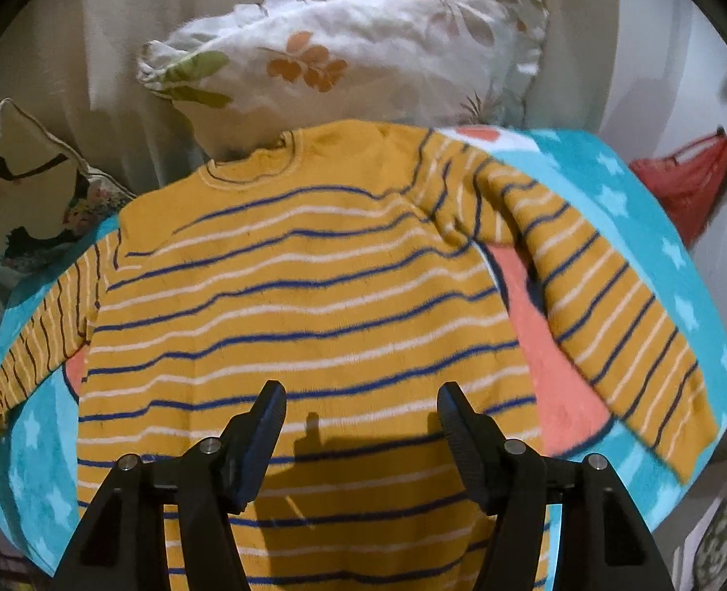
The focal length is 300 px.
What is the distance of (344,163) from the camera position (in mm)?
267

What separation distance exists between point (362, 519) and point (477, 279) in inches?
6.89

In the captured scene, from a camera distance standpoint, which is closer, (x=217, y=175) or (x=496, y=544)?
(x=496, y=544)

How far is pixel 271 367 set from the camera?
18.1 cm

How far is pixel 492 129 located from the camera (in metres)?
0.31

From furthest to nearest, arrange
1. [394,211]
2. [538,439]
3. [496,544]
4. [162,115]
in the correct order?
[162,115], [394,211], [538,439], [496,544]

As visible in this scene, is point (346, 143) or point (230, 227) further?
point (346, 143)

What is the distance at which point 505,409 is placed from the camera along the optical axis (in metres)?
0.16

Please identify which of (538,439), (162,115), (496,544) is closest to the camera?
(496,544)

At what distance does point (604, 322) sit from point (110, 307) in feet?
1.35

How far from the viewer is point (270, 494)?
0.487 ft

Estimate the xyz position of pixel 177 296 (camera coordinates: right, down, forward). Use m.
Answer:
(-0.152, -0.001, 0.213)

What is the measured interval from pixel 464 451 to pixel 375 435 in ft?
0.30

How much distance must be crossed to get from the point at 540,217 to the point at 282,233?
210 mm

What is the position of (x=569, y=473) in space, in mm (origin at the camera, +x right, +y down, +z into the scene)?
(61, 51, 61)

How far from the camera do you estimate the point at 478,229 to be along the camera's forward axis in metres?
0.22

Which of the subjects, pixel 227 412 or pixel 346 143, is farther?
pixel 346 143

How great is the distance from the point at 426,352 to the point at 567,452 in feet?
0.41

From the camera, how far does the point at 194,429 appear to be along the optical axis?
0.538 ft

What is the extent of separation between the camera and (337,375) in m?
0.18

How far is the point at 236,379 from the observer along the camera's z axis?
177 millimetres

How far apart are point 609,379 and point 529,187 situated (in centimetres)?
17.6

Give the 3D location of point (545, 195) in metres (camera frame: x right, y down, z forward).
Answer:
(0.169, -0.094, 0.231)
